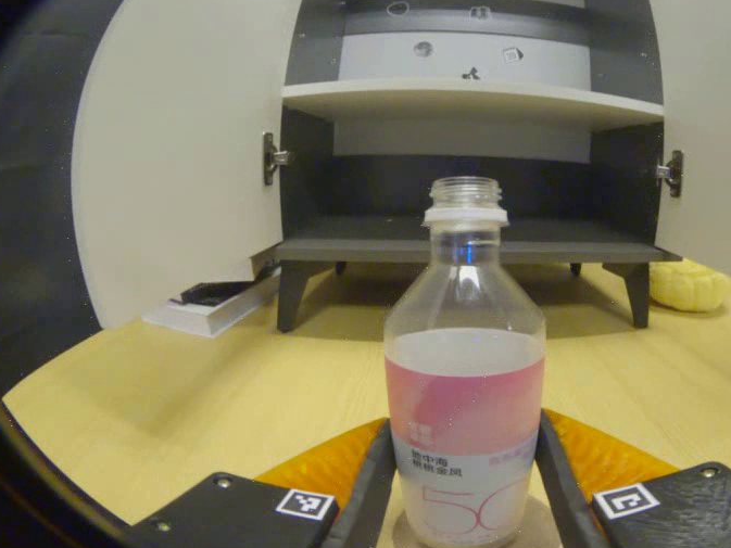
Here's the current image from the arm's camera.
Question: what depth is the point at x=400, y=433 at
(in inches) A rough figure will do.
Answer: about 5 inches

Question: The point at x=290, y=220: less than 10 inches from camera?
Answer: no

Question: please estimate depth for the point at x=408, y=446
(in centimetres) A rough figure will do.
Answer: about 12 centimetres

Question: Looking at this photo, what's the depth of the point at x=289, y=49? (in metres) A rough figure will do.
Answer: about 0.35 metres

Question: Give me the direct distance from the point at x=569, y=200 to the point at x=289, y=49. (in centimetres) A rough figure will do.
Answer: about 53 centimetres

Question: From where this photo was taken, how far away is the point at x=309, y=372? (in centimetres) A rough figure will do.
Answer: about 38 centimetres

